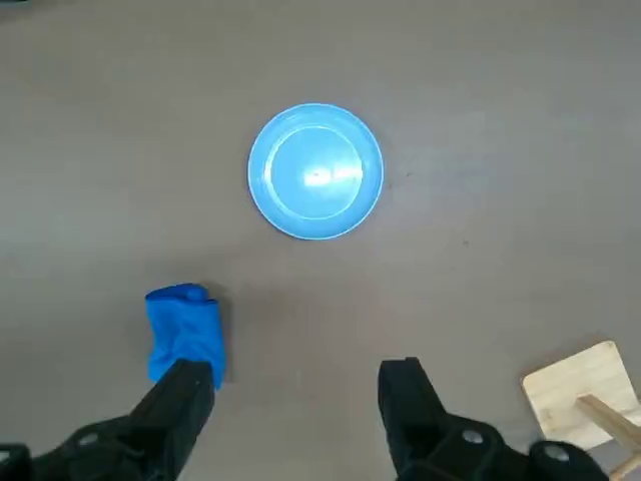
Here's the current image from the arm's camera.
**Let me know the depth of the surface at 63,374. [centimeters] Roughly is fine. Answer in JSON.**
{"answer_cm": 62}

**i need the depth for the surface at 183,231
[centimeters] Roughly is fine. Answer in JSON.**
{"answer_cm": 60}

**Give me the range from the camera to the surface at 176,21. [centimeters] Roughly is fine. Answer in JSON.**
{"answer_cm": 56}

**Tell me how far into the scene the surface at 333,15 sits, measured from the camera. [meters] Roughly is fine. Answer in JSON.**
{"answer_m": 0.56}

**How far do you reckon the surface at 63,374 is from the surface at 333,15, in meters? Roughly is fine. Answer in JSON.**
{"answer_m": 0.70}

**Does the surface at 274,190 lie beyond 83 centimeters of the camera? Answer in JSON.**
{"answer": false}

